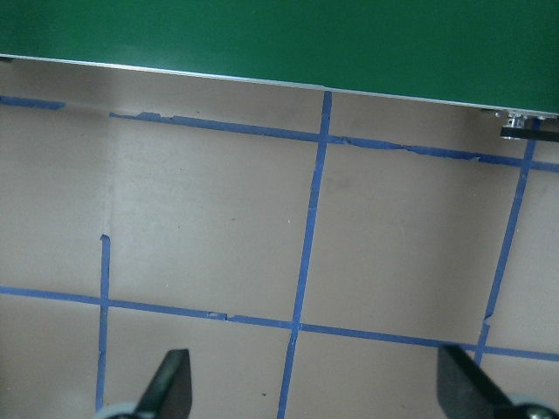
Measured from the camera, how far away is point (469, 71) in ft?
1.26

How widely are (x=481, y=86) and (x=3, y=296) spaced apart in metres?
0.61

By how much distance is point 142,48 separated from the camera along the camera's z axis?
390 mm

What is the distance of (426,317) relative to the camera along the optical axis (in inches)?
20.26

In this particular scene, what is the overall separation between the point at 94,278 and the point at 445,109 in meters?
0.47

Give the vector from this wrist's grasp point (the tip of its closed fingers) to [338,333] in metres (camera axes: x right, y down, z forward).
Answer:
(0.062, 0.101, 0.362)

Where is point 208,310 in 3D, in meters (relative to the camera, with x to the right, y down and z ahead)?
(-0.094, 0.129, 0.521)

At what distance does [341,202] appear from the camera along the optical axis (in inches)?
19.21

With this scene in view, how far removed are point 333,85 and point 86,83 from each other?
287 millimetres

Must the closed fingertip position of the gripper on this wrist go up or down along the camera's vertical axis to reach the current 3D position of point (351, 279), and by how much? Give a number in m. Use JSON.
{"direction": "down", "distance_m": 0.030}

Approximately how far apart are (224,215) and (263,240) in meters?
0.06

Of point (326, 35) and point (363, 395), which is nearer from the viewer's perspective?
point (326, 35)

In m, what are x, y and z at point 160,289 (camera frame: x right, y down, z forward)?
(-0.154, 0.102, 0.517)

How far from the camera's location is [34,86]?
470mm

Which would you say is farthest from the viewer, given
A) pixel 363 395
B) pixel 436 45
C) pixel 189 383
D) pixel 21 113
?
pixel 363 395

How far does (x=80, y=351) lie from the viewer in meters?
0.54

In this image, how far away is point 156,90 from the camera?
0.47 m

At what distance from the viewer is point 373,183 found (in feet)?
1.58

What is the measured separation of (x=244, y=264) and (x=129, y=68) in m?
0.26

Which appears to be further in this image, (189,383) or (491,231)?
(491,231)

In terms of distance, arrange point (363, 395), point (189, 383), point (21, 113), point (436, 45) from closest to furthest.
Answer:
point (189, 383), point (436, 45), point (21, 113), point (363, 395)

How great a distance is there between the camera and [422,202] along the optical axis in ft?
1.59

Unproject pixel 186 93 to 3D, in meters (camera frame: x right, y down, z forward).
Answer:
(-0.109, -0.133, 0.467)

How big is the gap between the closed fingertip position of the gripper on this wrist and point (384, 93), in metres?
0.30

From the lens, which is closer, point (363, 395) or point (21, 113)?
point (21, 113)

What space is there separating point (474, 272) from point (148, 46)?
0.45 meters

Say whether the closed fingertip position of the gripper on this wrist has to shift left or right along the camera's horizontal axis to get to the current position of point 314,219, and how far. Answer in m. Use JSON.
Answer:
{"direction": "right", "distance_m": 0.029}
